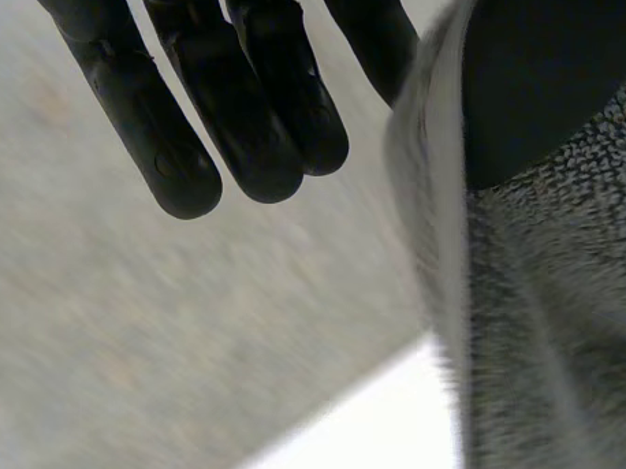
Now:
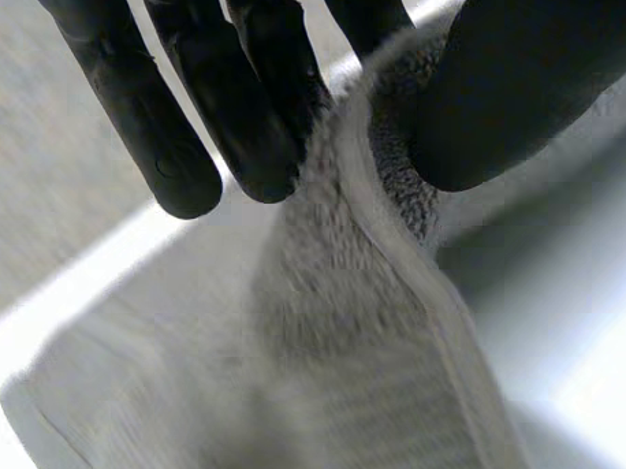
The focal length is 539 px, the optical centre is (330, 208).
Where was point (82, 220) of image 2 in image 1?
[200, 459]
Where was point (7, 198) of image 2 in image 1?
[126, 430]
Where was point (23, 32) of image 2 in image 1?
[176, 249]
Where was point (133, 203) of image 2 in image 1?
[258, 441]
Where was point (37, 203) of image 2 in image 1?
[156, 436]
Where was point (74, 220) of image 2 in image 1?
[192, 459]
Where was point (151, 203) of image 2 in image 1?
[277, 442]
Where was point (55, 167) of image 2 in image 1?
[182, 395]
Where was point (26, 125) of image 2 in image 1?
[161, 347]
